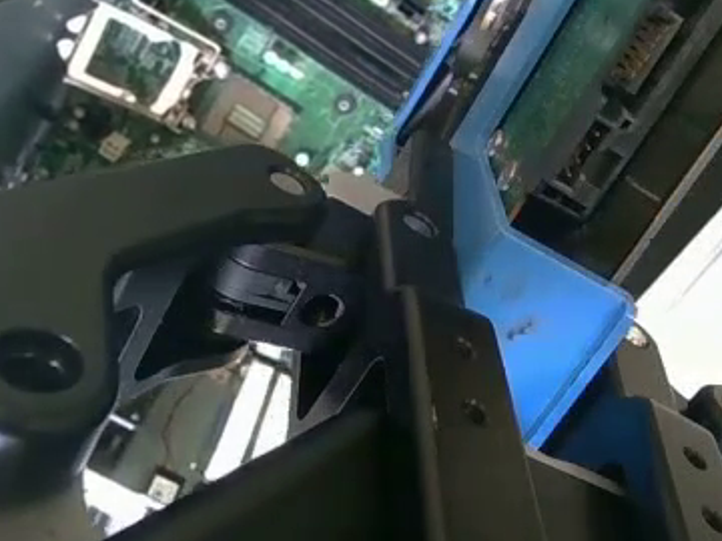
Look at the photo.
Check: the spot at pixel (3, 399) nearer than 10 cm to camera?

Yes

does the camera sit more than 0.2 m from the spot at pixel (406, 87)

Yes

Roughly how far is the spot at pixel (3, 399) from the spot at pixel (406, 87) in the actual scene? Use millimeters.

roughly 365 mm

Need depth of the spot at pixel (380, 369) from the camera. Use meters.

Close to 0.094 m.

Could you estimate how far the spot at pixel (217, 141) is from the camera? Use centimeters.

That's 44.3 cm.

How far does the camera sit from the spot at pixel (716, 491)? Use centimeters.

It's 8.7 cm away.

